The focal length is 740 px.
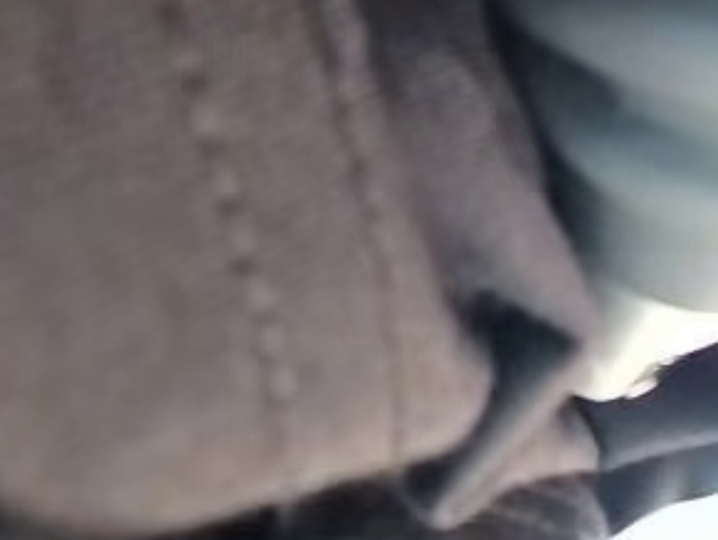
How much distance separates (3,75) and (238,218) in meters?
0.02

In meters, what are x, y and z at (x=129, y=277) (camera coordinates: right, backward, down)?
(-0.016, -0.054, 0.000)

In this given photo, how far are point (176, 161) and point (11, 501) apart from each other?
0.087ft

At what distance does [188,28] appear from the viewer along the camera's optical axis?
5.0cm

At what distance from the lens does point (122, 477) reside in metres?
0.06

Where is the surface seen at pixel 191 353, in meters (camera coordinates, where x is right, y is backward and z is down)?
(-0.013, -0.057, 0.006)

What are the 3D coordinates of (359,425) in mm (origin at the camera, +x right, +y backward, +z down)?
(0, -66, 13)

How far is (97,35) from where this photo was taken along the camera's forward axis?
48 millimetres

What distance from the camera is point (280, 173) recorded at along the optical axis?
5.5cm

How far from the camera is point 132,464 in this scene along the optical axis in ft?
0.19

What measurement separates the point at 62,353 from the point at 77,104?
17 millimetres

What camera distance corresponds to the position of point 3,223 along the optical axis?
0.160 feet

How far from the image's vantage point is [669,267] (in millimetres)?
76

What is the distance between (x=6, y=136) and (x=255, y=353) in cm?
2.4

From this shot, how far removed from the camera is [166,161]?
0.05 metres

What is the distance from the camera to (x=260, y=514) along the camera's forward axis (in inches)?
3.09
